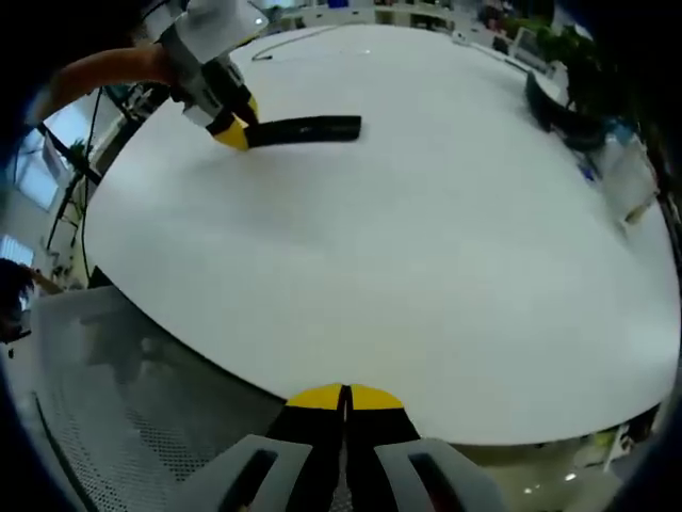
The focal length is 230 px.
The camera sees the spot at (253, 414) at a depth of 0.137 m.
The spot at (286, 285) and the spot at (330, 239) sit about 0.049 m from each other.
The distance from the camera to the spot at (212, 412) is 0.137 m.
